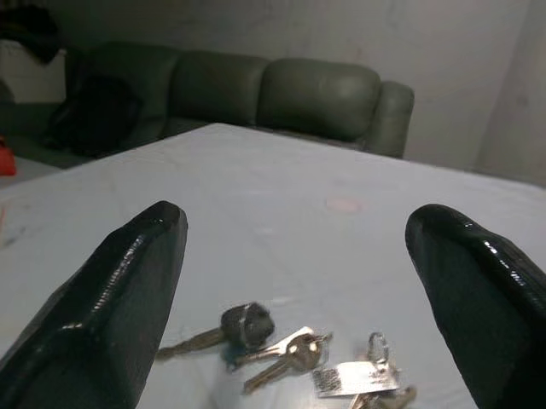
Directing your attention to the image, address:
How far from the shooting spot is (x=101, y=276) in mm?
61

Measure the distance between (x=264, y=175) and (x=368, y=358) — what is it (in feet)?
1.253

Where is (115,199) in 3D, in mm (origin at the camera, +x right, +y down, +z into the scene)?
(-188, 2, 410)

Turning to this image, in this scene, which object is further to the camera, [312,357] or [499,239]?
[312,357]

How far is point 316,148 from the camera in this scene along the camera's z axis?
83.1 centimetres

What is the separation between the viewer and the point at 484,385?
2.79 inches

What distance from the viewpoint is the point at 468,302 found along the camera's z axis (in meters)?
0.073

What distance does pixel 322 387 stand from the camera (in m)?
0.203

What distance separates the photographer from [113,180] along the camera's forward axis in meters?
0.466

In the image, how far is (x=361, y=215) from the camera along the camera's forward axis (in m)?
0.460

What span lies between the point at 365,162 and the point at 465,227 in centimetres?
73.7

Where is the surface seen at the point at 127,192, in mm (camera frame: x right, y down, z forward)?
(-184, -8, 436)

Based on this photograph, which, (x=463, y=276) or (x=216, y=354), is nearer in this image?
(x=463, y=276)

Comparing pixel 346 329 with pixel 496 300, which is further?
pixel 346 329

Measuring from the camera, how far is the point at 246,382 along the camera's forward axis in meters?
0.201

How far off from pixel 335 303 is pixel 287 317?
0.045 meters

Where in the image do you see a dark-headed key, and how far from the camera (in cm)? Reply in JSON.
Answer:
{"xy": [244, 324], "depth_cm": 22.1}

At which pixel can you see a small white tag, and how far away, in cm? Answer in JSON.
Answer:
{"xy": [354, 378], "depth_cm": 21.1}

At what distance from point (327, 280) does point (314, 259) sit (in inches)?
1.41
